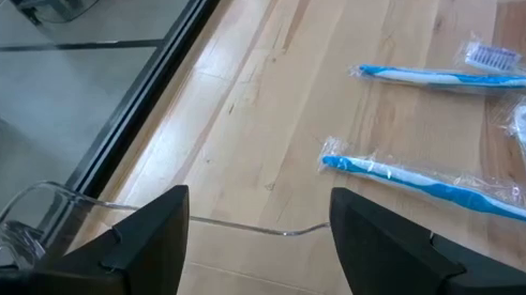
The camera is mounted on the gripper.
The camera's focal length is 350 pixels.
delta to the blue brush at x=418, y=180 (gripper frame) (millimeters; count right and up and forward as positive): 115, -42, 110
